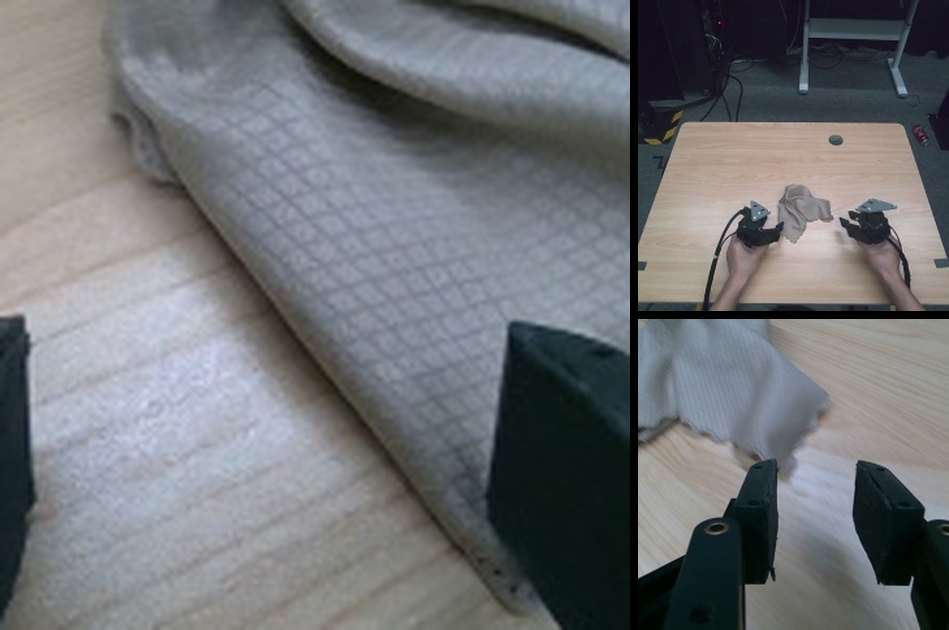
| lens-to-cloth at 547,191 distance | 11.9 centimetres |
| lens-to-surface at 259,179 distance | 10.4 centimetres |
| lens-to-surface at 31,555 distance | 9.9 centimetres |
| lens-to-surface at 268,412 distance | 11.4 centimetres |
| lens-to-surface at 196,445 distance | 11.0 centimetres |
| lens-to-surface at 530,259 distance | 11.3 centimetres |
